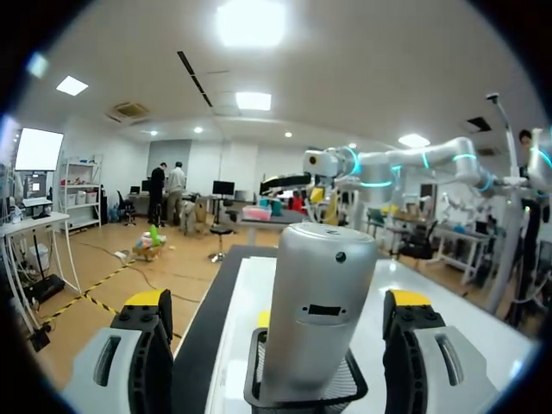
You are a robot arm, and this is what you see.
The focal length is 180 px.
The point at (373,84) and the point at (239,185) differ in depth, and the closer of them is the point at (373,84).
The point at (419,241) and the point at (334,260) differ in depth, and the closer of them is the point at (334,260).
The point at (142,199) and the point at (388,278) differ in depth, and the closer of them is the point at (388,278).
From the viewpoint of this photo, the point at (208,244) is 3.07 meters away.
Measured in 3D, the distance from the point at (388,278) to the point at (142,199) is 5.84 meters.
